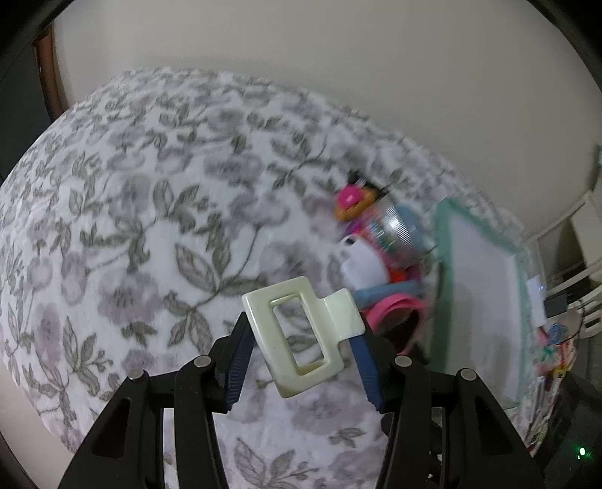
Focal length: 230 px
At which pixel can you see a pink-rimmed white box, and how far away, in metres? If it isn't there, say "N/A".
N/A
Find a cream rectangular hair clip and give the pixel. If it isn't there, say "N/A".
301,334
Depth check: which is nearer the camera, the spot at 221,363 or the spot at 172,210? Reply in plain English.
It looks like the spot at 221,363 is nearer.
Point to the floral blanket. If it isn't there, say "N/A".
131,234
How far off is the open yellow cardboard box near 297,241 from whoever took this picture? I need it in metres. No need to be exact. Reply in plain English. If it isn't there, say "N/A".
N/A
Which is nearer to the camera, would you say: the spot at 174,375 or the spot at 377,71? Reply in plain English.
That would be the spot at 174,375.
